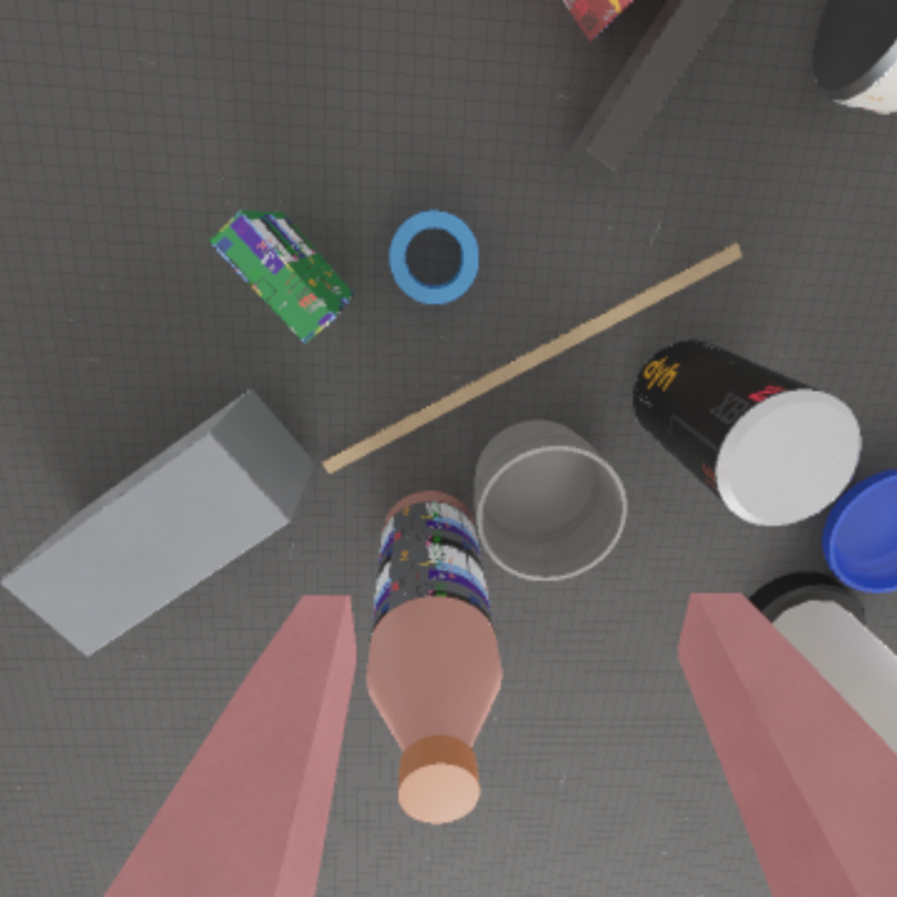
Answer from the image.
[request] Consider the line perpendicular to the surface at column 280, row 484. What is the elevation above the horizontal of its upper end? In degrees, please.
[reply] 0 degrees
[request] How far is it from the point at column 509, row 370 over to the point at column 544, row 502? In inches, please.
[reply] 3.6 in
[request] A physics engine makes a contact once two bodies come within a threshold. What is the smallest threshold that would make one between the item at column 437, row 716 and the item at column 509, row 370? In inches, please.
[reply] 1.6 in
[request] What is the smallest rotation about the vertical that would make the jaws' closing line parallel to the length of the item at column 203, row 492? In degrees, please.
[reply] 34 degrees
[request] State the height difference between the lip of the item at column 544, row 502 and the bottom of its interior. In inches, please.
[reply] 1.9 in
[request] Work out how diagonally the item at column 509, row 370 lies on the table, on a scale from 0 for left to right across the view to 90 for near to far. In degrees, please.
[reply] 28 degrees
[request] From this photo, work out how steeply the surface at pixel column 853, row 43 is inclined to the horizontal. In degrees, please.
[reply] 90 degrees
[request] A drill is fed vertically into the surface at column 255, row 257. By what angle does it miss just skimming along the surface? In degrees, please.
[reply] 90 degrees
